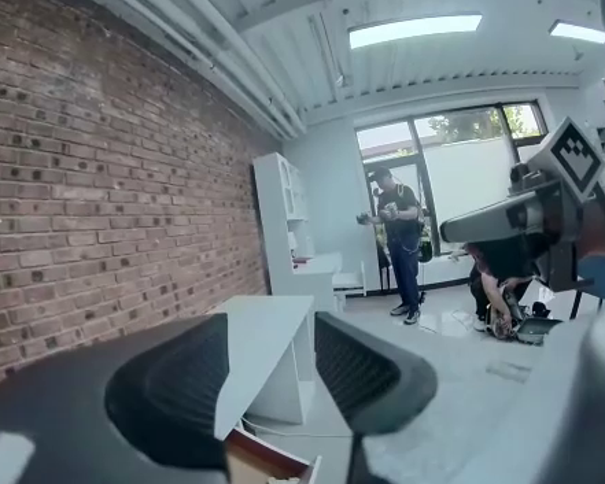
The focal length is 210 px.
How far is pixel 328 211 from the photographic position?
2.865m

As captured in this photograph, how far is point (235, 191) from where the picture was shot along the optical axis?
1.581 meters

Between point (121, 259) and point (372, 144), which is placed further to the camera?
point (372, 144)

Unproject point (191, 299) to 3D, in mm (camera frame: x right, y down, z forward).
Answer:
(-607, 339, 1046)

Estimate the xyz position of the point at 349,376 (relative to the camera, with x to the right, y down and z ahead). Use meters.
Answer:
(0.020, 0.056, 0.080)

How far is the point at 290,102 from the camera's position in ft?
7.764

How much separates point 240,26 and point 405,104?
2.469 m

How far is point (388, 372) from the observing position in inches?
2.37

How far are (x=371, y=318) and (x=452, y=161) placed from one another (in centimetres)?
252.0

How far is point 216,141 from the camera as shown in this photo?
1359 mm

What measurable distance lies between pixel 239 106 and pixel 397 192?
1819mm

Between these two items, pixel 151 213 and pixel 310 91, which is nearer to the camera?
pixel 151 213

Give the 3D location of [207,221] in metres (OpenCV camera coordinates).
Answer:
(-0.606, -0.124, 1.233)

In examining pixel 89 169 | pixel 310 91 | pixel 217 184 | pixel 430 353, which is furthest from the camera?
pixel 310 91

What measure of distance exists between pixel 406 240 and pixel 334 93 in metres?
2.064

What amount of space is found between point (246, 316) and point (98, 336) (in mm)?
724

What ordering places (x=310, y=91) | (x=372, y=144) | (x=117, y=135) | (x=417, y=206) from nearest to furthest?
(x=117, y=135), (x=417, y=206), (x=310, y=91), (x=372, y=144)

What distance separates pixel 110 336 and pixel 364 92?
3480 millimetres

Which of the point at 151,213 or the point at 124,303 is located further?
the point at 151,213

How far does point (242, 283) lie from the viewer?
156.9 centimetres

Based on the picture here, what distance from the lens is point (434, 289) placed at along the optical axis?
268.1 centimetres

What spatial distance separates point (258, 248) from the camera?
1891 mm

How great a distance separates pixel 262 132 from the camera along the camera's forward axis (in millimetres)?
2246
